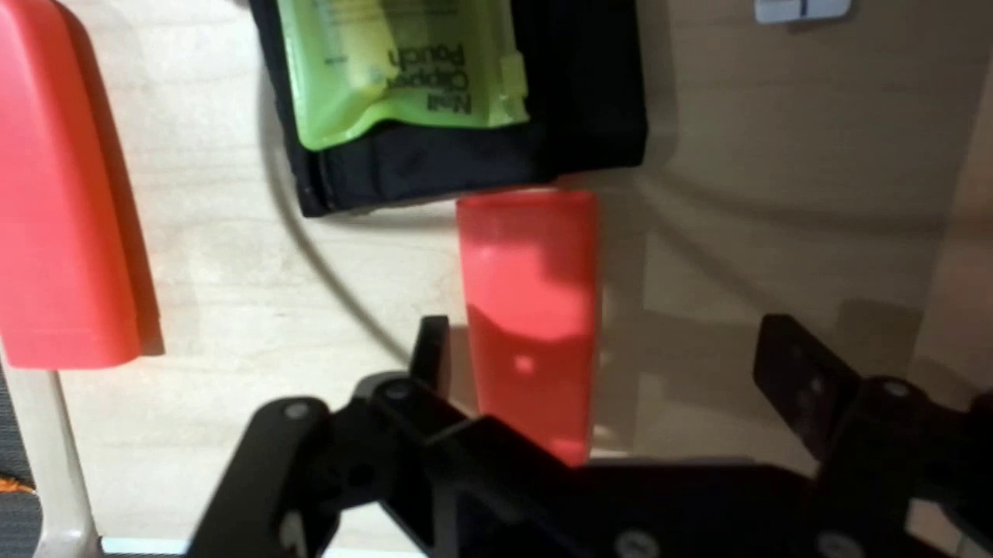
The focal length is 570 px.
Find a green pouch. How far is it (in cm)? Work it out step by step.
Pixel: (408, 60)
Edges: (290, 76), (515, 47)
Apparent size = √((515 − 290)² + (76 − 47)²) = 227 px
True size ≈ 5.8 cm
Depth = focal length × true size / apparent size = 570 × 5.8 / 227 = 14.6 cm
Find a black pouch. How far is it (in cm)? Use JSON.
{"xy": [408, 163], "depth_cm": 15.6}
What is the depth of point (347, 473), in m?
0.11
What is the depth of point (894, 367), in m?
0.20
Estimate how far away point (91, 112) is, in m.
0.17
